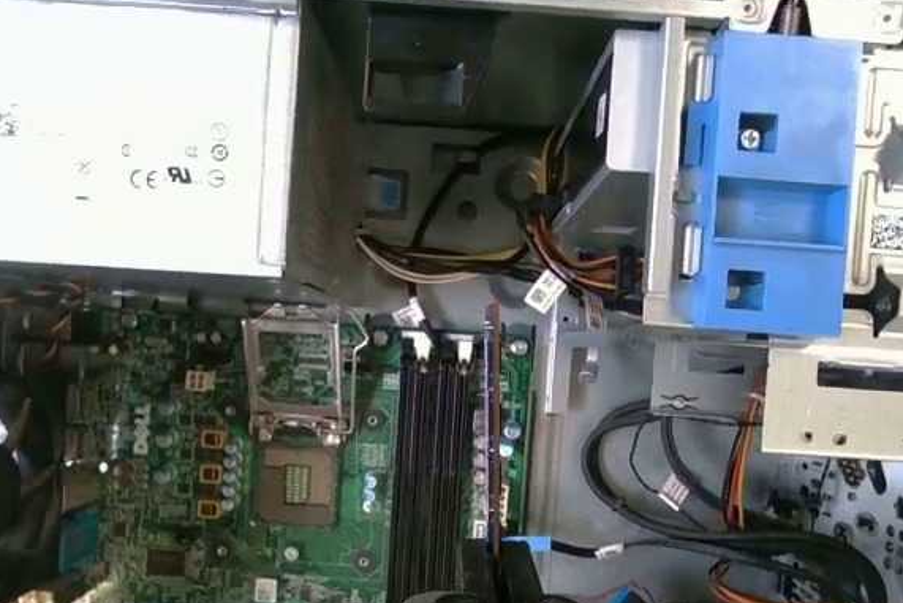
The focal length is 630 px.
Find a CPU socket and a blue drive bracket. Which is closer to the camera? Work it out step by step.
CPU socket: pixel (296, 486), depth ≈ 32.9 cm
Blue drive bracket: pixel (767, 187), depth ≈ 17.6 cm
Compare the depths: 17.6 < 32.9
Closer to the camera: blue drive bracket
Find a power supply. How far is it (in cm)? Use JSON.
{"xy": [105, 122], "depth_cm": 18.2}
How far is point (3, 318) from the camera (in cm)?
26.2
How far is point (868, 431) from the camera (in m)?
0.182
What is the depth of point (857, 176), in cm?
18.1
